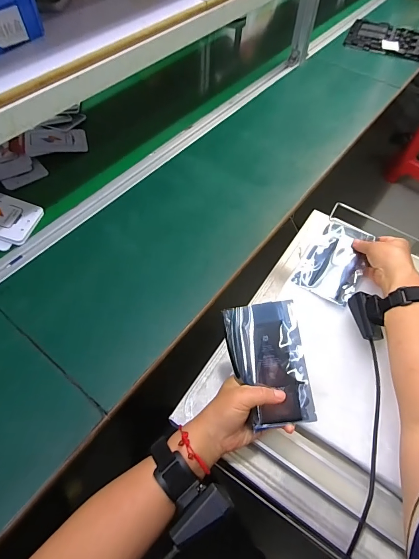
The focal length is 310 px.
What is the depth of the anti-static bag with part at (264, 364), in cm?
39.3
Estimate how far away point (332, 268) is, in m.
0.536
